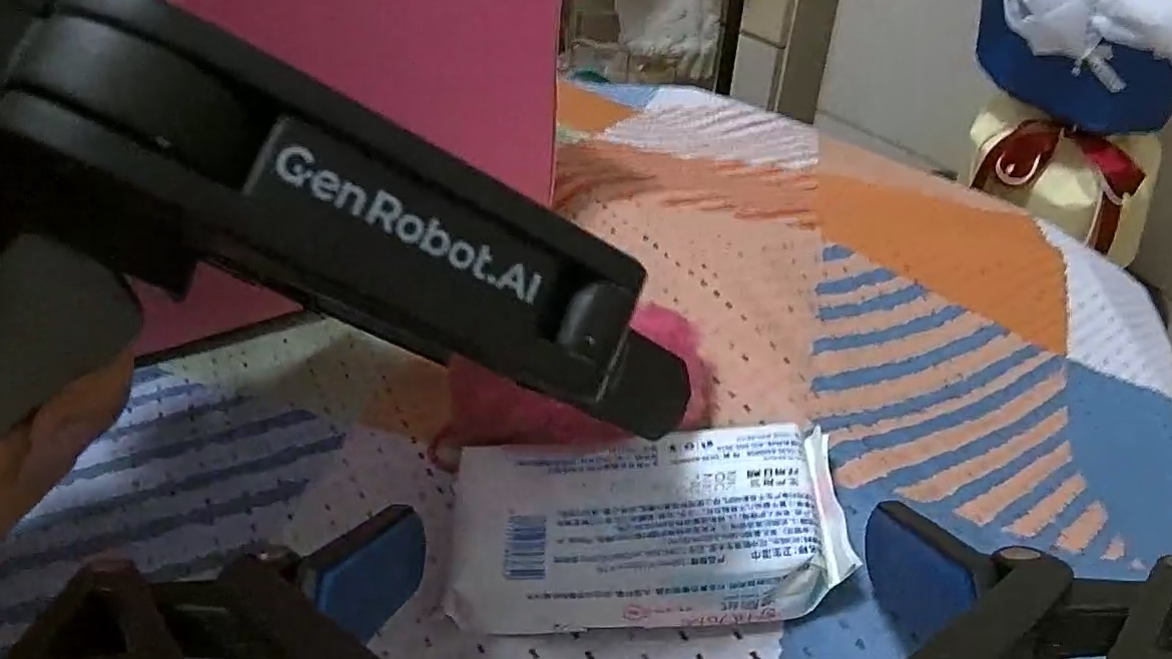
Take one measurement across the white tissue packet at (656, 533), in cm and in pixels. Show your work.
Actual size ~ 8.2 cm
Edge pixels: (451, 550), (844, 518)
Size in pixels = sqrt((844 - 451)**2 + (550 - 518)**2) = 394 px
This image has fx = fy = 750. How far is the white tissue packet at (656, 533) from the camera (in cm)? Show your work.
Depth = focal length * actual size / size in pixels = 750 * 8.2 / 394 = 15.6 cm
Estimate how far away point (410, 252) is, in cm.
8.6
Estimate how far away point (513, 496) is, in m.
0.157
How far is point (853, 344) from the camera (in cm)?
23.0
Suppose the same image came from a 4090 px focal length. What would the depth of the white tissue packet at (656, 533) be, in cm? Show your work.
Depth = focal length * actual size / size in pixels = 4090 * 8.2 / 394 = 85.1 cm
